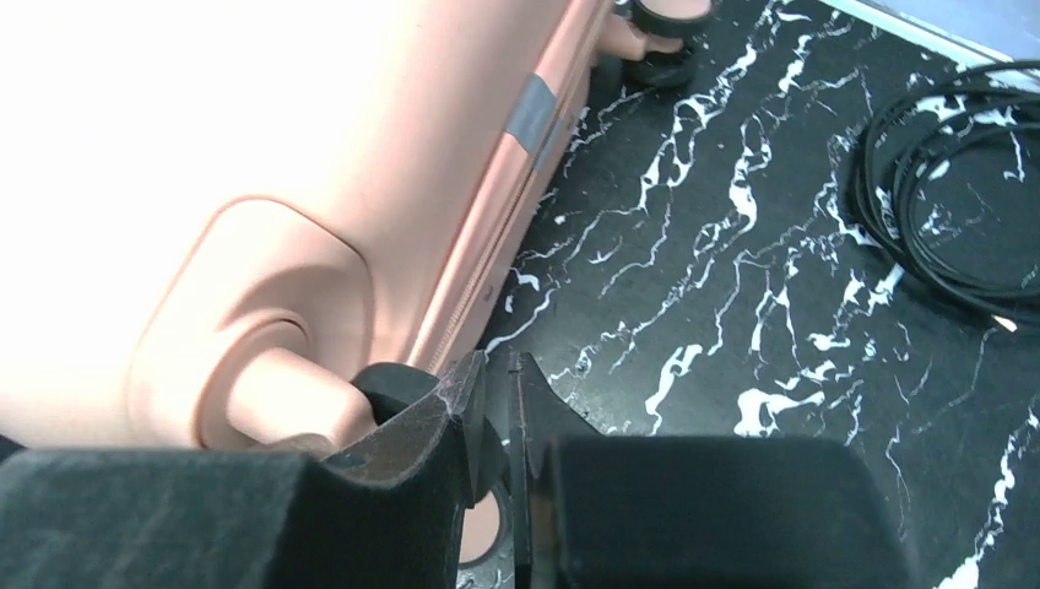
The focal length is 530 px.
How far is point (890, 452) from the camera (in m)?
0.30
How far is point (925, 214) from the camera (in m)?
0.34
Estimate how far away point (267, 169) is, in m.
0.14
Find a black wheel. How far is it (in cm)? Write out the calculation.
Location: (662, 70)
Endpoints: (628, 80), (693, 62)
Span in the image = √((693 − 628)² + (80 − 62)²) = 67 px
Real span ≈ 4.5 cm
Depth = focal length × real span / span in the image = 530 × 4.5 / 67 = 35.6 cm
